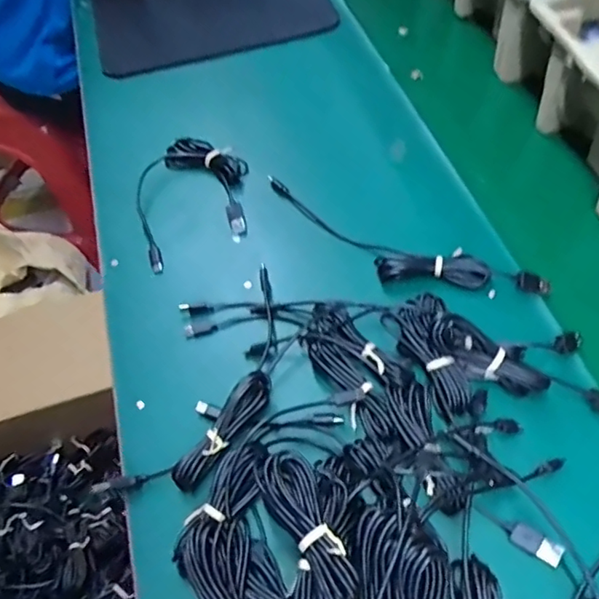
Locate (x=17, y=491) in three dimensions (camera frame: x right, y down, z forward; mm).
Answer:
(-366, 250, 735)

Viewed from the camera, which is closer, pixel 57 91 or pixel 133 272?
pixel 133 272

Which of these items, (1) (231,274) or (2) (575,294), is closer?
(1) (231,274)

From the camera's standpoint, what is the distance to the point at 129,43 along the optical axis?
0.748 meters

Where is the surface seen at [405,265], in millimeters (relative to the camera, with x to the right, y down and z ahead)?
(88, -28, 467)

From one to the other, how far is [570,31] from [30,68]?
78.6 cm

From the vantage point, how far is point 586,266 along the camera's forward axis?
536 mm

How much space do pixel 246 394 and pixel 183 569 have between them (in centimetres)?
11.5

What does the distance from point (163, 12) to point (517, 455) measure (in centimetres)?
74.2

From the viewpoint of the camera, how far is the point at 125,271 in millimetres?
497

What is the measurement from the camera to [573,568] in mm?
343

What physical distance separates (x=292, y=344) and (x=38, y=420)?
0.473 m

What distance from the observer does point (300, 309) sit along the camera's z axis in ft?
1.470

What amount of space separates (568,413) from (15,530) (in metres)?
0.655

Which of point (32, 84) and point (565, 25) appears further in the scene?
point (32, 84)

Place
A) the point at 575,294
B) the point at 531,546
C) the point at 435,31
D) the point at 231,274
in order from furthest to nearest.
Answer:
the point at 435,31 → the point at 575,294 → the point at 231,274 → the point at 531,546

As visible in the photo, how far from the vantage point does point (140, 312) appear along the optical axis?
47.1 cm

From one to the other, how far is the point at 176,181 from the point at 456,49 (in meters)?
0.413

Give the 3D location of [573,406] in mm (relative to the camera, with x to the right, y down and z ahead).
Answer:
(193, 75, 396)

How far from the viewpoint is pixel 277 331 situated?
1.491 feet

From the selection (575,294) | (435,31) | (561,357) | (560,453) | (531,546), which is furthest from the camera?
(435,31)

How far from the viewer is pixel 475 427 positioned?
1.252 feet

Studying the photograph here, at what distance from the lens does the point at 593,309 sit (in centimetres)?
52.2
